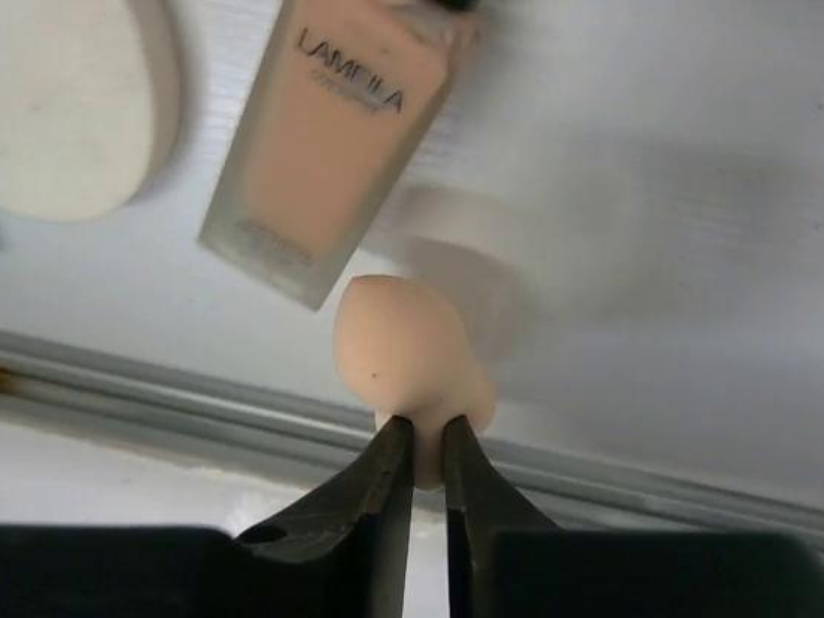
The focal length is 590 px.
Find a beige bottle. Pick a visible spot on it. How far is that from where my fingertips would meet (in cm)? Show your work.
Where the fingertips would meet: at (429, 428), depth ≈ 14.9 cm
Beige bottle: at (358, 73), depth ≈ 10.2 cm
Ahead = object depth - fingertip depth = 10.2 - 14.9 = -4.7 cm
Right of the fingertips ≈ -1.1 cm
Down from the fingertips ≈ -6.8 cm
Distance = √(ahead² + right² + down²) = √((-4.7)² + (-1.1)² + (-6.8)²) = 8.3 cm
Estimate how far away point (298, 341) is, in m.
0.188
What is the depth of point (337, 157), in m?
0.112
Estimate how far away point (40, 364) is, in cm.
21.5
